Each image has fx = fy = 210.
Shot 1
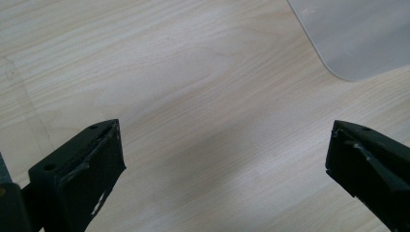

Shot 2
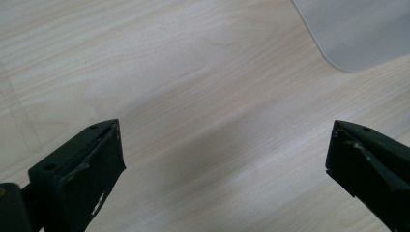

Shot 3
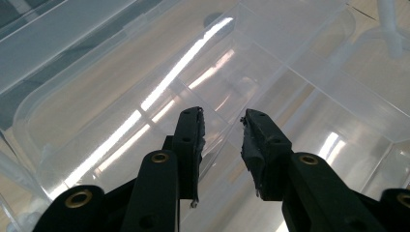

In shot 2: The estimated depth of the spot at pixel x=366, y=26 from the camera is 18.3 centimetres.
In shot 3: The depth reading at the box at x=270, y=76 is 29.7 centimetres.
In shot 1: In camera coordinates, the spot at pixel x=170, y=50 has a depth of 17.7 centimetres.
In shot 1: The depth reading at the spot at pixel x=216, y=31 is 18.1 centimetres.
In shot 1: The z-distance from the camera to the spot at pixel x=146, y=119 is 16.9 centimetres.
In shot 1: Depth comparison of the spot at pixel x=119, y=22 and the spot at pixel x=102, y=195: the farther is the spot at pixel x=119, y=22.
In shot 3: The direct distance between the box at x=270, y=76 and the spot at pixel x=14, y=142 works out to 34.4 centimetres.
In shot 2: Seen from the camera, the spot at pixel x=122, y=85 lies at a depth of 16.2 centimetres.
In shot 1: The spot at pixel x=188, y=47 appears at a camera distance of 17.8 centimetres.
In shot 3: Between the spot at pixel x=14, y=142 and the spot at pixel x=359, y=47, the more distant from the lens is the spot at pixel x=359, y=47.
